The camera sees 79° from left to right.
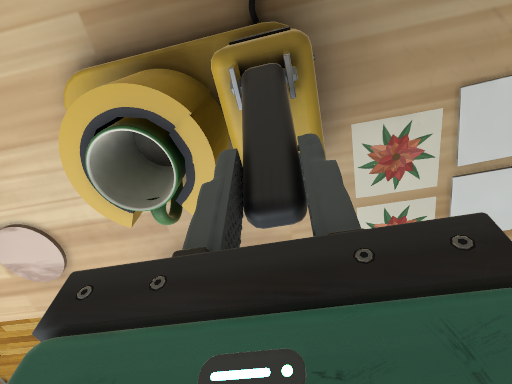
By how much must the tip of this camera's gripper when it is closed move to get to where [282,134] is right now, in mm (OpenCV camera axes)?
(6, -12, -3)

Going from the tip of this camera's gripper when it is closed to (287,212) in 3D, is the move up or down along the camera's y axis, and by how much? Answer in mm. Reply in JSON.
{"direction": "down", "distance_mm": 27}

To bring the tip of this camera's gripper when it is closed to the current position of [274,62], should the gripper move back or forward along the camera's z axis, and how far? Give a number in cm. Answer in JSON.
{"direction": "forward", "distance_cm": 5.2}

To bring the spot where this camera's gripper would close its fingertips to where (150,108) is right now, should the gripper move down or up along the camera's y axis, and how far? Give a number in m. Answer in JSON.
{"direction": "up", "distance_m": 0.049}

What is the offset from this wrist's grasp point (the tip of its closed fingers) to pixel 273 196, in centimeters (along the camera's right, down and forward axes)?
(0.0, 2.0, -2.6)

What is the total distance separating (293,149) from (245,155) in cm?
2.5

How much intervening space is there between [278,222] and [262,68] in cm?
11.3

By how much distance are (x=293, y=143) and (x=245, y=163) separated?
27 millimetres

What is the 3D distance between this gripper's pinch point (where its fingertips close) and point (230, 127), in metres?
0.09

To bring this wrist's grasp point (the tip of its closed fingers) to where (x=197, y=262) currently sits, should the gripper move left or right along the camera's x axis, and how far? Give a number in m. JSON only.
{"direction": "left", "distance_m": 0.023}

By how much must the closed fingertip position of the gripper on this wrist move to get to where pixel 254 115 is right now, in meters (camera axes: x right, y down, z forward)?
(-0.009, -0.025, 0.011)

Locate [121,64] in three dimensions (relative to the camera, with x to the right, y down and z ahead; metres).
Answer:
(-0.136, -0.129, 0.312)

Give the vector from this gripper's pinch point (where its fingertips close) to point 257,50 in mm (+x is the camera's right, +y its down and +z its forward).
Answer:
(-7, -80, 50)

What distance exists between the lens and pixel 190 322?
0.07 m

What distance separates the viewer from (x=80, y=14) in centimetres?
31.9

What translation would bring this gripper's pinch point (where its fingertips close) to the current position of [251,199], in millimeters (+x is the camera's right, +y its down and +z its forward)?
(-10, 21, -24)

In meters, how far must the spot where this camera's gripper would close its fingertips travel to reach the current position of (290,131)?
0.02

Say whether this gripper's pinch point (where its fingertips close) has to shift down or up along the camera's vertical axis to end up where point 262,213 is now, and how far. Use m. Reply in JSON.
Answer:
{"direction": "down", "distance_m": 0.027}

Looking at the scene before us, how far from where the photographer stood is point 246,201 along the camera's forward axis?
14.2cm

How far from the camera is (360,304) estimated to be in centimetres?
6.2
